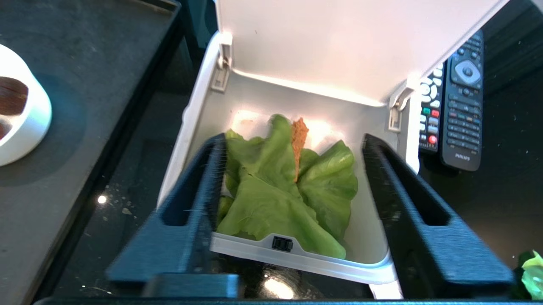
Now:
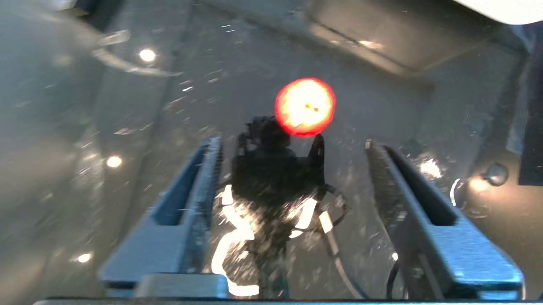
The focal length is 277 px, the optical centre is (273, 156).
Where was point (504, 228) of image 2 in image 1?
out of view
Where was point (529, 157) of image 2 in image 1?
out of view
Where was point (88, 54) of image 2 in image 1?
out of view
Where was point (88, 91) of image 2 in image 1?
out of view
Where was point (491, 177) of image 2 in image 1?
out of view
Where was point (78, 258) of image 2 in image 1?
out of view
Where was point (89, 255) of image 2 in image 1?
out of view
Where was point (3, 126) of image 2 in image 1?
out of view
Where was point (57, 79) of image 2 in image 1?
out of view
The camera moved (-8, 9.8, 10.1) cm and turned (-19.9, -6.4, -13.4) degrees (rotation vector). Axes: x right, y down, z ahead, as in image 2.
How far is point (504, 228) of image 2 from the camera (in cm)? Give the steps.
Same point in image 1: out of view, so can't triangulate
Estimated depth ≈ 19.5 cm
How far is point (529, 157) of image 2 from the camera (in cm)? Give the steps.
Same point in image 1: out of view, so can't triangulate
Estimated depth ≈ 19.2 cm
